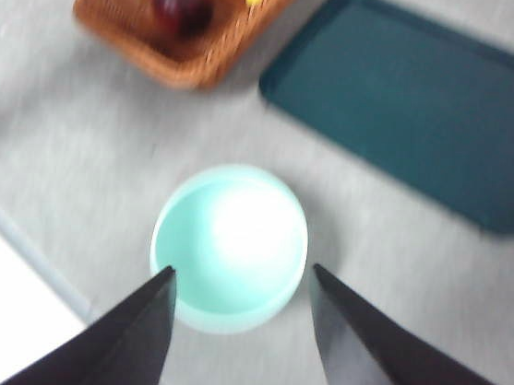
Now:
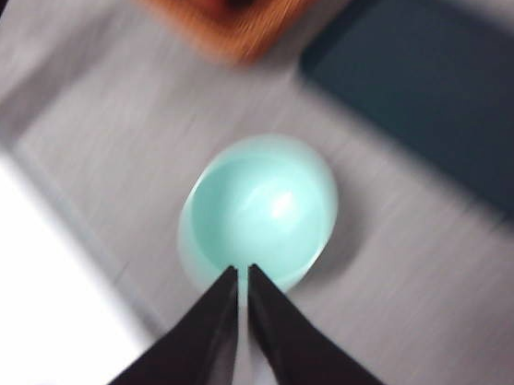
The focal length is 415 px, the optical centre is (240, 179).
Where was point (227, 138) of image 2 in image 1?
[193, 164]
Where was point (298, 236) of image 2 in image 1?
[273, 259]
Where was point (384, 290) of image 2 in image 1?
hidden
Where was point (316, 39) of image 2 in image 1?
[273, 60]
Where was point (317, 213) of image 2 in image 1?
[291, 234]
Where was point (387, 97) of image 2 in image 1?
[347, 113]
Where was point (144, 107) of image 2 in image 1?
[103, 137]
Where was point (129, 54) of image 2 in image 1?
[84, 84]
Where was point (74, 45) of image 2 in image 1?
[23, 77]
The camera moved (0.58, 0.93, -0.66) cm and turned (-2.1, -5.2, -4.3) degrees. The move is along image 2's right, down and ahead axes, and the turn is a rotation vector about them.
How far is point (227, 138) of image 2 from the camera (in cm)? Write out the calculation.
In image 1: (193, 164)
Lens distortion: small
Corrected for the turn = (193, 164) rotated by (2.1, 5.2, 4.3) degrees = (233, 147)
Disparity in y = 147 - 138 = 9 px, too small to triangulate
Estimated depth ≈ 43.0 cm
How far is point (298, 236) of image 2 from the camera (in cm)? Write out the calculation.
In image 1: (273, 259)
Lens distortion: small
Corrected for the turn = (273, 259) rotated by (2.1, 5.2, 4.3) degrees = (305, 248)
Disparity in y = 248 - 236 = 12 px
Pixels from centre = 248 - 179 = 69 px
Depth = (focal length · move down - pixels from centre · move ahead) / disparity = (415 · 0.93 - 69 · (-0.66)) / 12 = (385.95 - (-45.54)) / 12 = 431.49 / 12 = 36.0 cm
